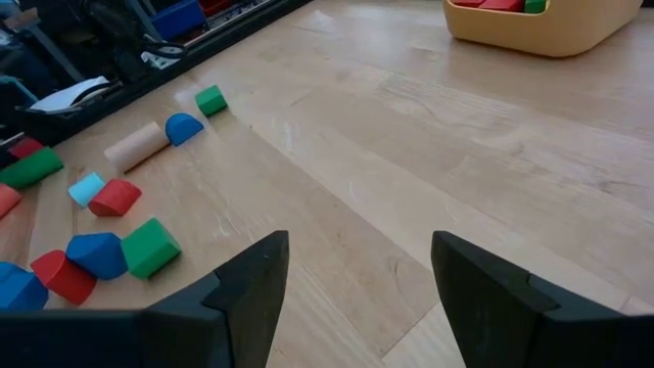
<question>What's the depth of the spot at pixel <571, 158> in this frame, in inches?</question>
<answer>7.5 inches</answer>
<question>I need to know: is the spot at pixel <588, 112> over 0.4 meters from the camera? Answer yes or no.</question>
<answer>No</answer>
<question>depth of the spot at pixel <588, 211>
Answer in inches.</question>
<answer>6.5 inches</answer>
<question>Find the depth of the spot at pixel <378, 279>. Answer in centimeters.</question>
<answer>17.6 centimeters</answer>
